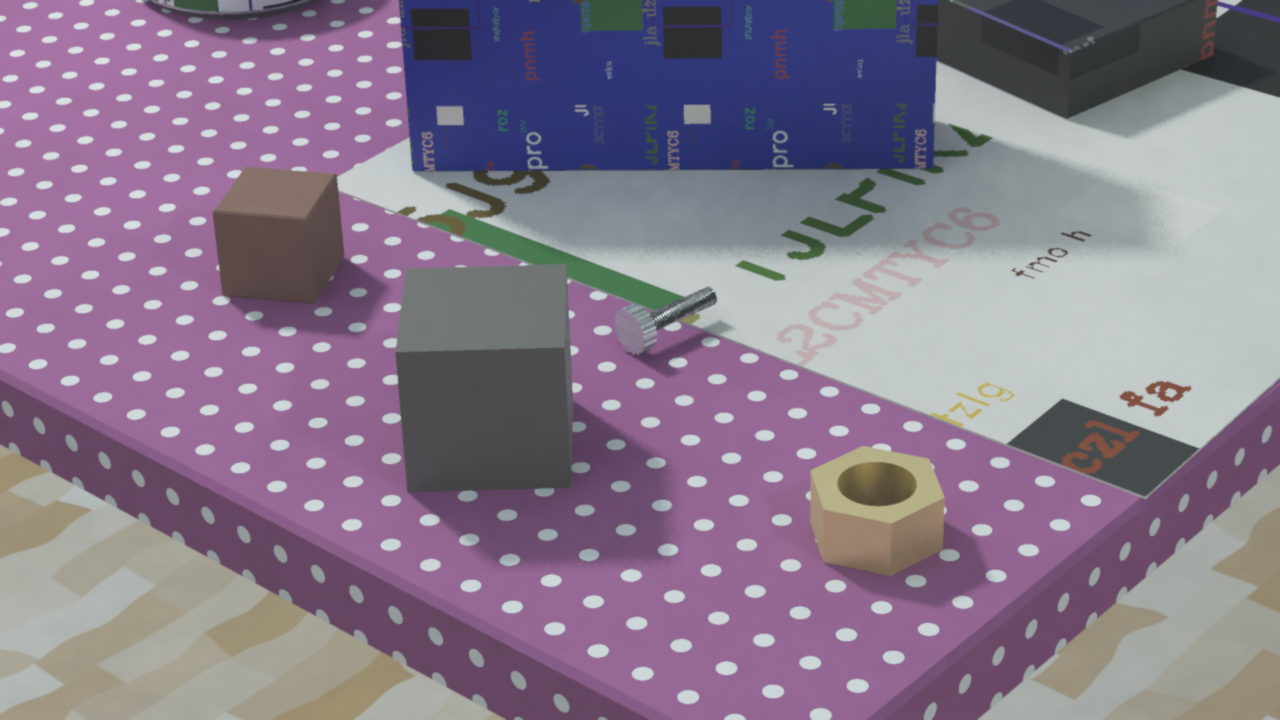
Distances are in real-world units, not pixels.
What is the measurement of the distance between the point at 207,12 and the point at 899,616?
1.431ft

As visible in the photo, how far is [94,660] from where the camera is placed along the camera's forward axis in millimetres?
2103

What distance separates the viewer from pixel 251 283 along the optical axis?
0.871m

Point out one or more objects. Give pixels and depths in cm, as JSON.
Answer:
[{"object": "bolt", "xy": [646, 323], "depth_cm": 83.1}, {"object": "block", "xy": [485, 378], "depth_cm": 76.2}]

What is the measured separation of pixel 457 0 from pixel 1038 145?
0.653 feet

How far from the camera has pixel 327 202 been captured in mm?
873

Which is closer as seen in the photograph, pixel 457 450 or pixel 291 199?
pixel 457 450

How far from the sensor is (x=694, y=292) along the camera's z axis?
85.0 centimetres

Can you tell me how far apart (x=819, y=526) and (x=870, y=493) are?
0.022 m

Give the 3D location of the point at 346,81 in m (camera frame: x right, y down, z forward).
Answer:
(-0.104, -0.098, 1.004)

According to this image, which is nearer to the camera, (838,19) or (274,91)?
(838,19)

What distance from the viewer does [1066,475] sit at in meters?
0.779

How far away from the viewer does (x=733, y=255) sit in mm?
888

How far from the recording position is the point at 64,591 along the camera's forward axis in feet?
7.147

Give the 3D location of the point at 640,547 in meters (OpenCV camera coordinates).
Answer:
(0.000, 0.050, 0.756)

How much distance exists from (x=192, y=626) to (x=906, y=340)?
137.5 centimetres

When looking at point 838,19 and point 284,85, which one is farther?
point 284,85

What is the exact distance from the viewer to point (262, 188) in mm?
872
